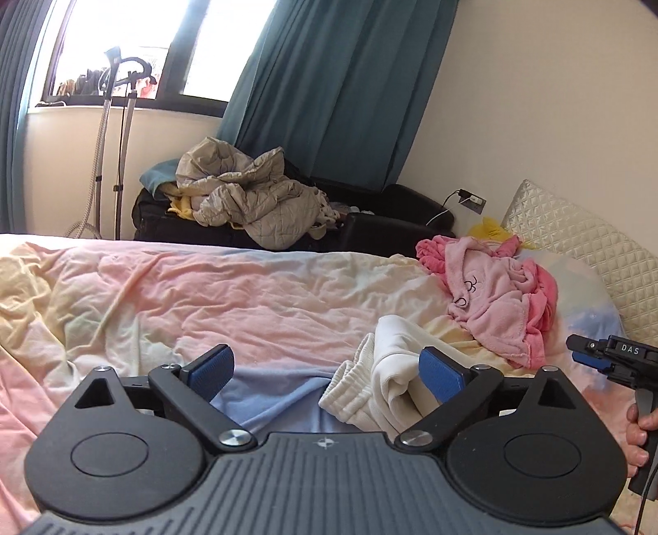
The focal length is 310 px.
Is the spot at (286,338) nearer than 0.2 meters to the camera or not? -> no
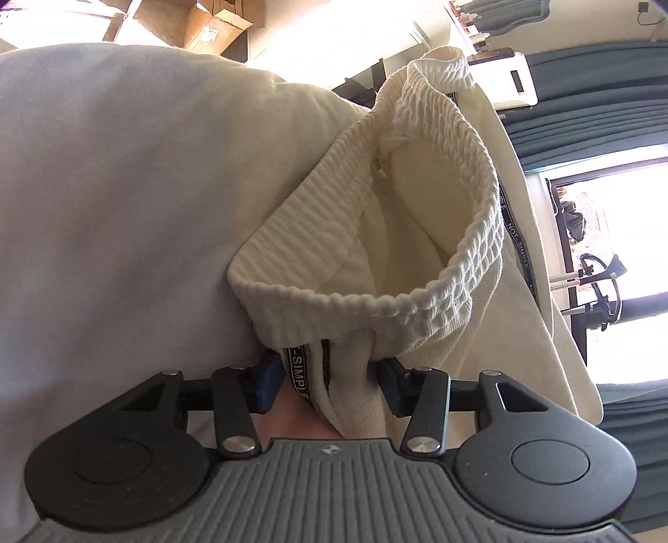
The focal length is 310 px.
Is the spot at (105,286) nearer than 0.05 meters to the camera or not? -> no
